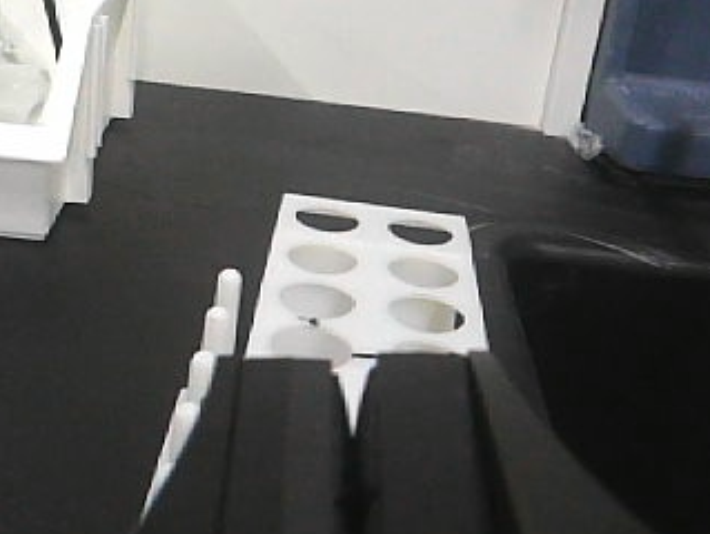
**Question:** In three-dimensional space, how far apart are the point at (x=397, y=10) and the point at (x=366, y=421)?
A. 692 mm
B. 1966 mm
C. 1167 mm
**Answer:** A

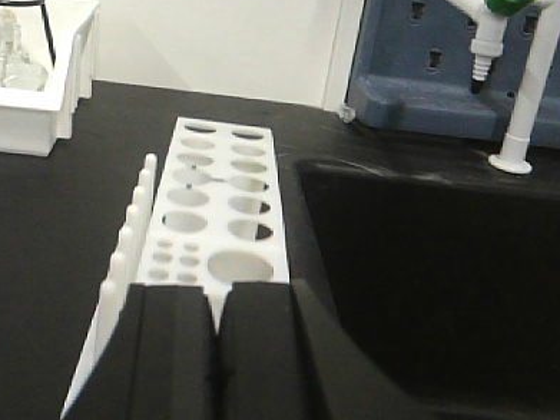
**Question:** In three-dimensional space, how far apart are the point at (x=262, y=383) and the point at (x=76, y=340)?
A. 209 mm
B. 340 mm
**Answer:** B

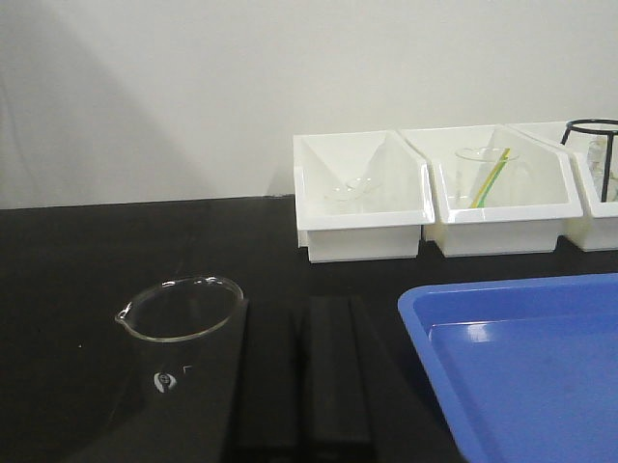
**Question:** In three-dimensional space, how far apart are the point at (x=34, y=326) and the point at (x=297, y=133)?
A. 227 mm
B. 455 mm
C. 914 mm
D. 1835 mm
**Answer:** B

